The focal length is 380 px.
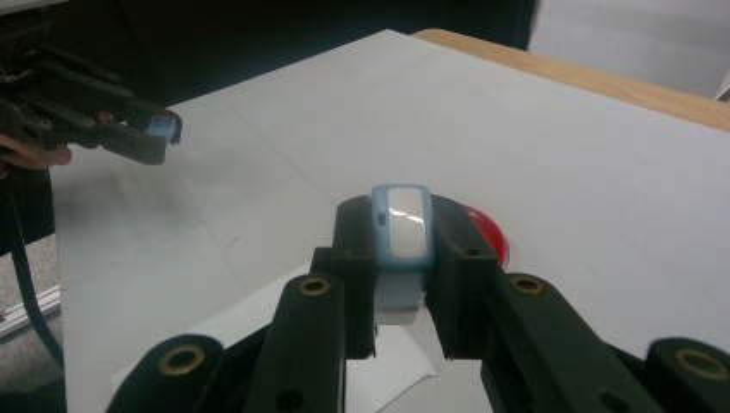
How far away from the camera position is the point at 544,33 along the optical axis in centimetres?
158.6

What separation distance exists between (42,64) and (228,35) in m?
0.933

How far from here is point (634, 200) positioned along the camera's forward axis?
0.882ft

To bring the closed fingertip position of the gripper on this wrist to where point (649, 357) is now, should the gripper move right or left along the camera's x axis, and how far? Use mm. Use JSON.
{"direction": "right", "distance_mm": 36}

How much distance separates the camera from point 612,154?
0.309 meters

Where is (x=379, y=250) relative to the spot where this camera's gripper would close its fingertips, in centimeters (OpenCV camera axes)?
(-0.5, 0.4, -2.6)

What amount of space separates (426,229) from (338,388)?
4.7cm

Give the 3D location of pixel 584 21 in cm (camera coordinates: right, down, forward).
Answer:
(86.0, -72.1, 144.9)

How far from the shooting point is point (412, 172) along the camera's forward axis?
0.322m

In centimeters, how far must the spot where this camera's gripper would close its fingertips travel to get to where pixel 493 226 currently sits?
15.2

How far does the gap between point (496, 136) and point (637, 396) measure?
0.325 meters

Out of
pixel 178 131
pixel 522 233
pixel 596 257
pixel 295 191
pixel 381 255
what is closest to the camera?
pixel 381 255

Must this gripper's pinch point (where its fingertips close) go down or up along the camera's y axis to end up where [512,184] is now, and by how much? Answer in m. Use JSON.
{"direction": "up", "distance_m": 0.023}

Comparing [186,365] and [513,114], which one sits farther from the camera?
[513,114]

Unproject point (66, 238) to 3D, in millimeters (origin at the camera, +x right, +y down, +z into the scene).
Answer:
(-248, 27, 309)

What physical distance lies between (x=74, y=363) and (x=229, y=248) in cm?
11.2

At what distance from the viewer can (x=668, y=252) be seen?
0.233 meters

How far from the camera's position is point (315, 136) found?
383 millimetres

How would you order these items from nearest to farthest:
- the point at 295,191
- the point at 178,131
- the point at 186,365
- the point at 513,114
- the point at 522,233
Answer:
the point at 186,365 < the point at 522,233 < the point at 178,131 < the point at 295,191 < the point at 513,114

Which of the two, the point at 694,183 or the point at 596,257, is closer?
the point at 596,257

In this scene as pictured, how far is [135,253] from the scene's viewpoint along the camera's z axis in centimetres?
28.6

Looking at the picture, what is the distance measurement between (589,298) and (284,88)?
40.4 centimetres

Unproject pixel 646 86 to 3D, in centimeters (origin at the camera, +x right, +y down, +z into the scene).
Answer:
(32.0, -13.5, 42.0)

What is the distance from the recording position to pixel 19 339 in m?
1.056

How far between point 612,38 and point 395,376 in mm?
1696

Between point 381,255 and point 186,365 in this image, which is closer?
point 186,365

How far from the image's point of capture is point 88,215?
12.92 inches
